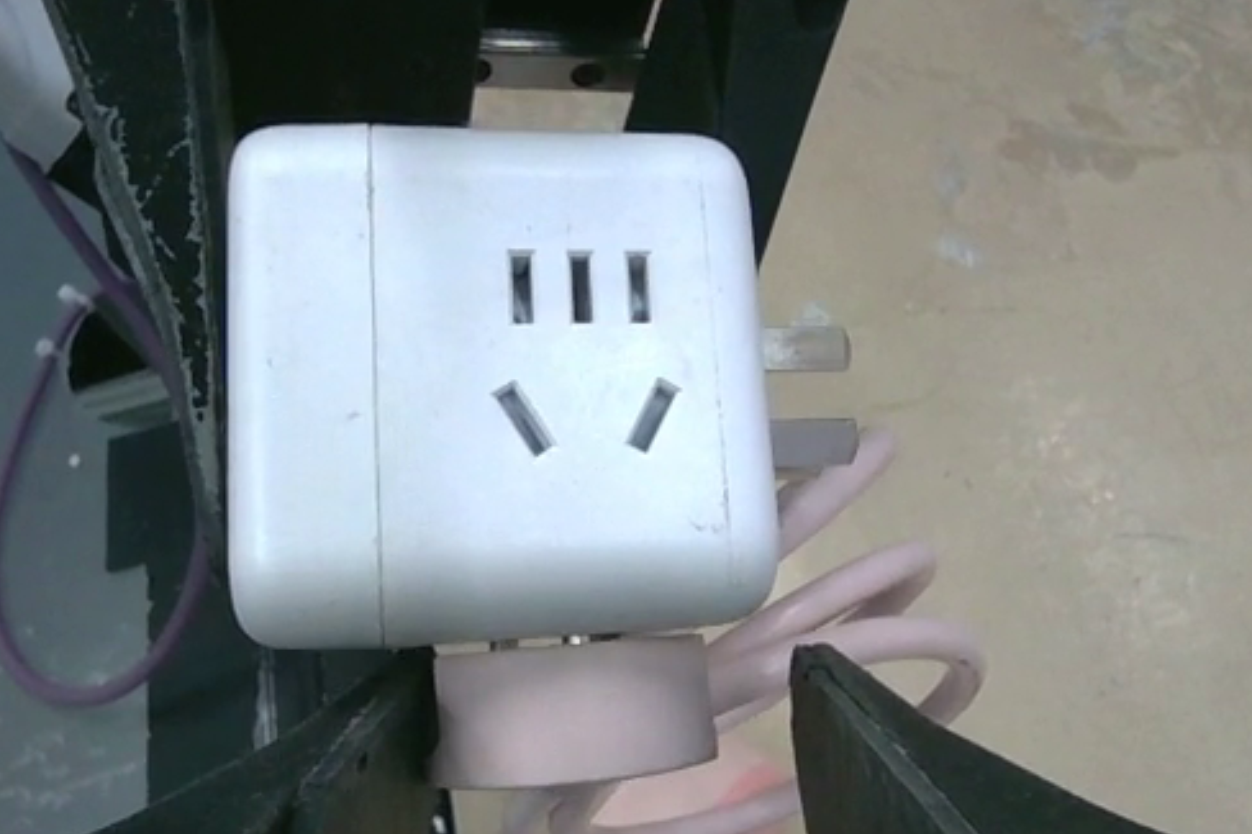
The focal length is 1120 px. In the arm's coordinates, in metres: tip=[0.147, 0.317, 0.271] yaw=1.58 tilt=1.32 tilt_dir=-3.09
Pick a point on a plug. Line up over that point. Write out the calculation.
Plug: at (501, 481)
Where the gripper would land: (617, 635)
Error right in the image ~ -0.005 m
Error up in the image ~ 0.003 m
Image right, in the arm's axes = (cos(yaw), sin(yaw)) = (cos(1.58), sin(1.58)) = (-0.009, 1.000)
Image up, in the arm's axes = (-sin(yaw), cos(yaw)) = (-1.000, -0.009)
Move = error right * image right + error up * image up = -0.005 * (-0.009, 1.000) + 0.003 * (-1.000, -0.009) = (-0.003, -0.005) m
New position = tip + move = (0.147, 0.317) + (-0.003, -0.005) = (0.144, 0.312) m
Length of the move = sqrt((-0.003)**2 + (-0.005)**2) = 0.006 m
Already lined up (within 0.02 m)? 0.006 < 0.02, so yes
